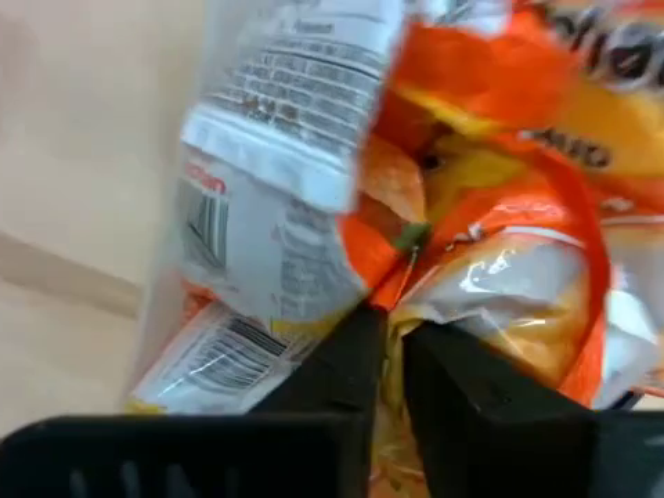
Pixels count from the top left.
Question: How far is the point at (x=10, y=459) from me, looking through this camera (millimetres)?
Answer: 37

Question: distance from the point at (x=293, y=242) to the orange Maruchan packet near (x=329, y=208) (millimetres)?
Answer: 13

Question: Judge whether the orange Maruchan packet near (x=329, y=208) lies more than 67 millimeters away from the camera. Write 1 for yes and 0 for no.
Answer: 1

